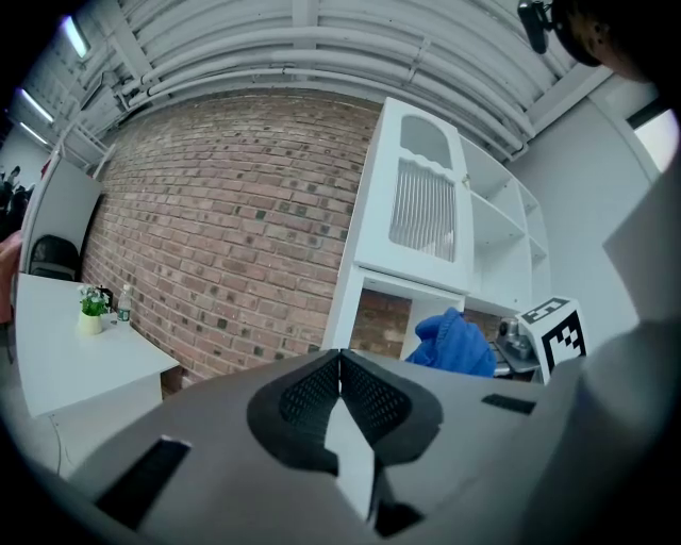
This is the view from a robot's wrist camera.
Which is further into the scene, the point at [317, 254] or the point at [350, 331]?
The point at [317, 254].
Which is further into the scene, the point at [441, 187] or the point at [236, 249]?
The point at [236, 249].
Which is further into the scene, the point at [232, 254] or the point at [336, 379]?
The point at [232, 254].
The point at [268, 176] — depth?
Roughly 653 millimeters.
